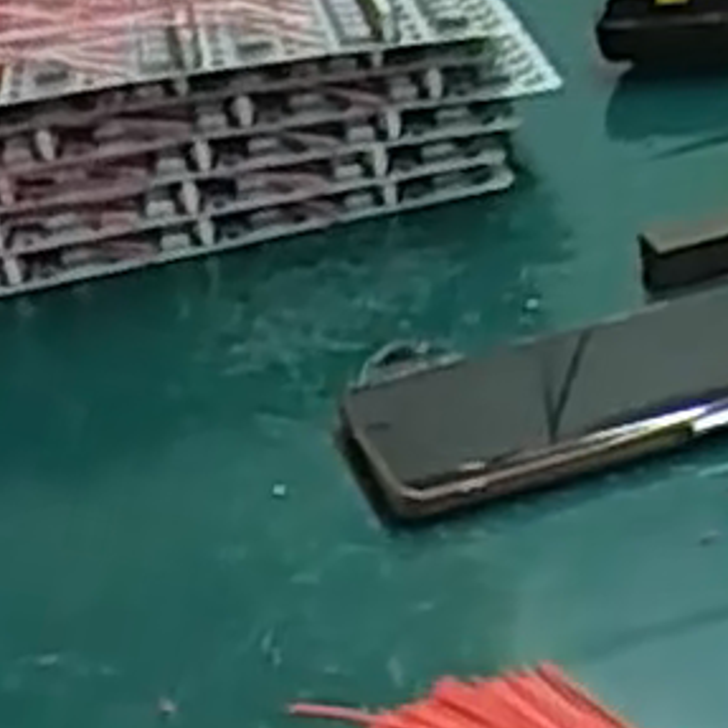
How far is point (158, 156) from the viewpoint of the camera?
0.69m

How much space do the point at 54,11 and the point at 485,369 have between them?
0.25 m

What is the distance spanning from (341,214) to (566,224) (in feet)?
0.30

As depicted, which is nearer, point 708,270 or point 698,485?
point 698,485

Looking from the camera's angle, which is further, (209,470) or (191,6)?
(191,6)

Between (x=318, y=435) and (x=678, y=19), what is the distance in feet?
1.07

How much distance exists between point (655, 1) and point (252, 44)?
8.78 inches

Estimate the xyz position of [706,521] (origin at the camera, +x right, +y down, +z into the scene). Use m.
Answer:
(0.095, 0.044, 0.486)

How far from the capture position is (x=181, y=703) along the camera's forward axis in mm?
450

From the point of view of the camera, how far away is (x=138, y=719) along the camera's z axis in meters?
0.45

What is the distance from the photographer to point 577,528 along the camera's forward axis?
1.625 ft

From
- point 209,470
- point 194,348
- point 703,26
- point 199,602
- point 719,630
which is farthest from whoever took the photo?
point 703,26

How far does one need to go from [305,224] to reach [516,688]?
1.042 feet

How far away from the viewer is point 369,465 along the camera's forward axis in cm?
53.1

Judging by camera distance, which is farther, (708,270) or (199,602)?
(708,270)

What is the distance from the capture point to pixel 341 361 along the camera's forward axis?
60.7 cm

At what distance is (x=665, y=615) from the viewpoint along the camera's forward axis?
44.9cm

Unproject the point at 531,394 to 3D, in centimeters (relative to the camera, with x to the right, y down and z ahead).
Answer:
(5.2, 1.0, 55.4)

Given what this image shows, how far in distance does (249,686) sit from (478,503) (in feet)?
0.31

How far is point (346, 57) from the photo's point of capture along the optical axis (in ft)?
2.20

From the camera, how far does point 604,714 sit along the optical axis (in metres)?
0.42

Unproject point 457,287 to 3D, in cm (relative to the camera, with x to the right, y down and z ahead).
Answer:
(3.4, -2.7, 64.0)

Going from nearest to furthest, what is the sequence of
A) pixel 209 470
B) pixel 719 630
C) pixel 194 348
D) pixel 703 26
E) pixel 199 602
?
pixel 719 630 < pixel 199 602 < pixel 209 470 < pixel 194 348 < pixel 703 26
